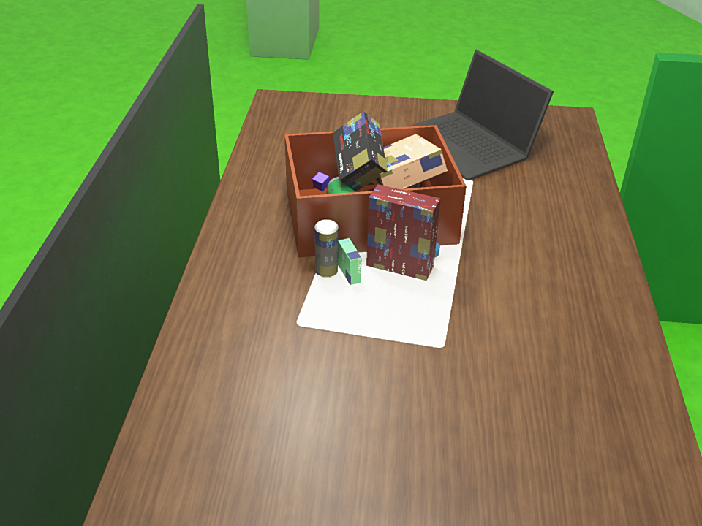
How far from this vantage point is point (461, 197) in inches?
76.70

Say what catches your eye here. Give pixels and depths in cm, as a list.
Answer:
- laptop [492,117]: 244.1 cm

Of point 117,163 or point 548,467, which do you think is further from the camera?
point 117,163

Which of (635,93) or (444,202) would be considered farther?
(635,93)

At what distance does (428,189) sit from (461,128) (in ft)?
2.04

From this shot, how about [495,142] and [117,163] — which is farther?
[495,142]

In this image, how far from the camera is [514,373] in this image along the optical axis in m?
1.69

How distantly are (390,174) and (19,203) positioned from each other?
2307mm

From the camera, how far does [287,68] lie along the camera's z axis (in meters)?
4.81

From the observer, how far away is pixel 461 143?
94.65 inches

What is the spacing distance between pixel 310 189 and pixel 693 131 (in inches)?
50.52

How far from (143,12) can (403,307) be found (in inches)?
168.46

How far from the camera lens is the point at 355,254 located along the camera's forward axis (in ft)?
6.15

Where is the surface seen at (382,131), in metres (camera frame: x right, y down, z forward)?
(0.083, -0.342, 2.142)

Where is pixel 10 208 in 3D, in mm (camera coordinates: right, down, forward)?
(-1500, -240, 3626)

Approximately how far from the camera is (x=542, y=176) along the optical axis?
90.45 inches

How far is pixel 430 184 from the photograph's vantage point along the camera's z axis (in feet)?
7.36

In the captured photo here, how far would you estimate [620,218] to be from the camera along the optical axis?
213.9 cm
